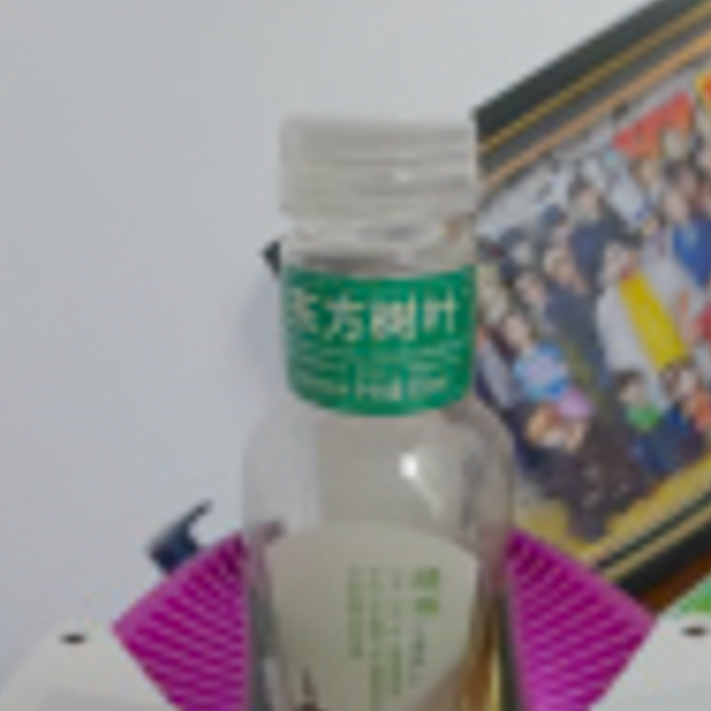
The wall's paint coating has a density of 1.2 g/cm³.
Question: Point (155, 268) and point (502, 276): which of them is farther from the lens?
Answer: Point (155, 268).

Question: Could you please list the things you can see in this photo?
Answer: Clear bottle, framed group photo, purple ridged pads, pale wall

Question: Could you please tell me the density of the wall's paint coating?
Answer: 1.2 g/cm³

Question: how much deeper in the frame is point (223, 245) than the green-and-white label seen at (381, 366)
Answer: 15.2 in.

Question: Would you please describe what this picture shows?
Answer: A clear plastic bottle with a green band around its neck stands between two purple ridged gripper pads, with a framed group photo and a pale wall behind it.

Question: Measure the straight-line distance from point (359, 616) to the green-and-white label seen at (381, 366).
Answer: 1.6 in.

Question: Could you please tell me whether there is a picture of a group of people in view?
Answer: Yes, there is a picture of a group of people in view.

